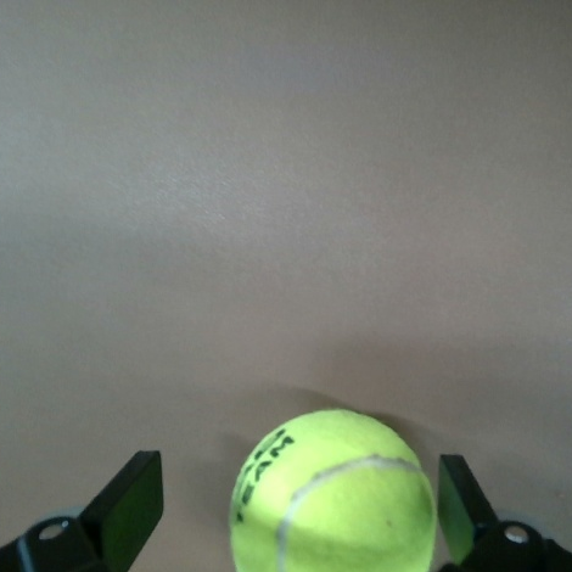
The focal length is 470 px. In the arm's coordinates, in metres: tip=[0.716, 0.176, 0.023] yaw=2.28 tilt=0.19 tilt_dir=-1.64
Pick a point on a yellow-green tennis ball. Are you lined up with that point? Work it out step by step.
Yellow-green tennis ball: pixel (334, 505)
Going straight down, the gripper lands at: (304, 465)
Offset right in the image ≈ 0.014 m
Offset up in the image ≈ -0.001 m
Image right, in the arm's axes = (cos(yaw), sin(yaw)) = (cos(2.28), sin(2.28)) = (-0.651, 0.759)
Image up, in the arm's axes = (-sin(yaw), cos(yaw)) = (-0.759, -0.651)
Move = offset right × image right + offset up × image up = 0.014 × (-0.651, 0.759) + (-0.001) × (-0.759, -0.651) = (-0.008, 0.011) m
New position = tip + move = (0.716, 0.176) + (-0.008, 0.011) = (0.708, 0.187) m
Distance to move = √((-0.008)² + 0.011²) = 0.014 m
Lined up (within 0.02 m)? 0.014 < 0.02, so yes
